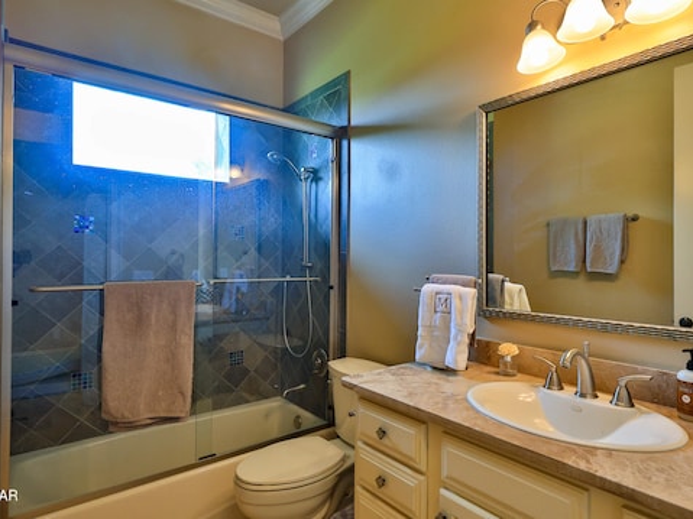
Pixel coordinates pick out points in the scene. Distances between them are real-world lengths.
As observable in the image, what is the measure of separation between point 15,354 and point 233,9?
236cm

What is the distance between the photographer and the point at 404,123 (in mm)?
1983

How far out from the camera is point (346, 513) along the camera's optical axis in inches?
72.7

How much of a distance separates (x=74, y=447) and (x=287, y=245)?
58.7 inches

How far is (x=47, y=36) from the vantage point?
2270 millimetres

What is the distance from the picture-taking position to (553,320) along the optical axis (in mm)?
1333

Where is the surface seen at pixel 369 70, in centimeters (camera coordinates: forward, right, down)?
(222, 14, -104)

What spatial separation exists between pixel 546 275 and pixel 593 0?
0.88 meters

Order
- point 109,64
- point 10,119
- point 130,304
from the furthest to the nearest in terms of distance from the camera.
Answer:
point 109,64 → point 130,304 → point 10,119

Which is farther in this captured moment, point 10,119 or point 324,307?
point 324,307

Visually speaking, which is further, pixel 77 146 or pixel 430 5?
pixel 77 146

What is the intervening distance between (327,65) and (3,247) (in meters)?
1.90

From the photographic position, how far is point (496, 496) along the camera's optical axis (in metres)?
0.91

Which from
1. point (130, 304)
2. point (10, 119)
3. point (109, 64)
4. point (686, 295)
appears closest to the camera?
point (686, 295)

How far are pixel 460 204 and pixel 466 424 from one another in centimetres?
97

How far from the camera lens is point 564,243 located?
4.38 ft

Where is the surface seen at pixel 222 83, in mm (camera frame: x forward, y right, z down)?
(2786, -816, -1181)

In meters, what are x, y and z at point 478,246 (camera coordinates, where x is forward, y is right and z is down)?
(1.59, 0.54, -0.05)

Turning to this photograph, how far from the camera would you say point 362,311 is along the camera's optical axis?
228 cm

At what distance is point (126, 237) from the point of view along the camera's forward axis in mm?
2266

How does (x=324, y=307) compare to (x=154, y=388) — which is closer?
(x=154, y=388)

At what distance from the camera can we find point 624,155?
119cm

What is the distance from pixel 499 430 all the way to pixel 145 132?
223 centimetres
